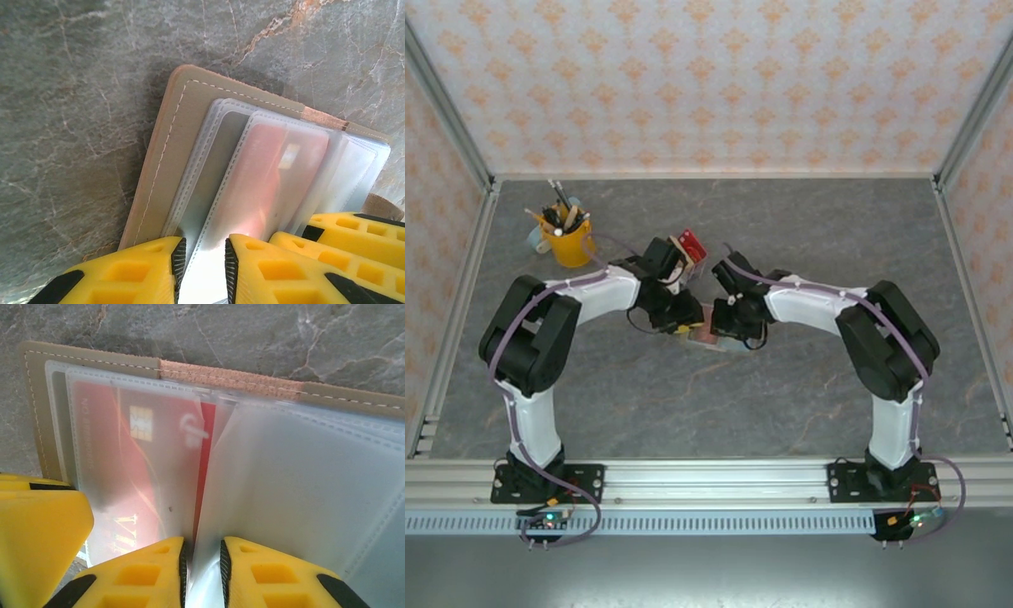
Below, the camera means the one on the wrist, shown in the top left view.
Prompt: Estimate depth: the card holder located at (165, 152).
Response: Around 7.7 cm

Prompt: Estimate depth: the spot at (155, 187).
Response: Around 7.9 cm

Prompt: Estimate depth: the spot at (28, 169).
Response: Around 6.3 cm

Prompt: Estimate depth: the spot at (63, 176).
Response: Around 6.8 cm

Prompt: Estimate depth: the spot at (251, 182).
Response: Around 9.8 cm

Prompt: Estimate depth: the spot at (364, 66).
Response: Around 11.9 cm

